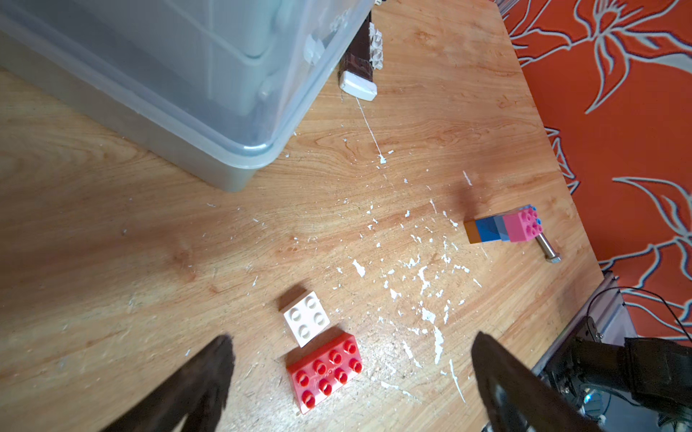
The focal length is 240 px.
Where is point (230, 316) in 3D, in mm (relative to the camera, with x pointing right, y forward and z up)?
(-102, 206, -86)

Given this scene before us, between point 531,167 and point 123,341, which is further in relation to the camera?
point 531,167

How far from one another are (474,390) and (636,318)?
61.0 centimetres

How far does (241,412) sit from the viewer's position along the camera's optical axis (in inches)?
7.66

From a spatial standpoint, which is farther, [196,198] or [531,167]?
[531,167]

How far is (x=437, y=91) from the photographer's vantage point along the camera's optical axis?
0.431 metres

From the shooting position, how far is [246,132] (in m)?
0.130

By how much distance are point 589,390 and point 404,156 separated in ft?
1.677

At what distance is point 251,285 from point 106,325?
0.097m

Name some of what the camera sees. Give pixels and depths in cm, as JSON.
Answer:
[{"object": "red brick", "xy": [325, 372], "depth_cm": 21.2}, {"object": "partly built spoon", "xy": [502, 228], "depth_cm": 30.7}, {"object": "white brick", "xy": [306, 317], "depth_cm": 21.6}, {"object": "metal bolt", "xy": [547, 247], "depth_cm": 45.9}]

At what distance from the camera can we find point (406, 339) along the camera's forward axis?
282 millimetres

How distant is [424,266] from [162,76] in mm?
307

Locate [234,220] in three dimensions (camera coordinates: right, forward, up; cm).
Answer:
(-10.7, 22.5, -1.0)

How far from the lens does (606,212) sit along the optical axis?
599 millimetres

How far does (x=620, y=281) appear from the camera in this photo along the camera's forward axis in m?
0.602

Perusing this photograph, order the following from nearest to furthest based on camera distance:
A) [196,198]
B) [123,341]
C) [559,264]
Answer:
1. [123,341]
2. [196,198]
3. [559,264]

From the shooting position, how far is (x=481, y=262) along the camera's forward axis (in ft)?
1.234

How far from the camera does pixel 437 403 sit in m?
0.281
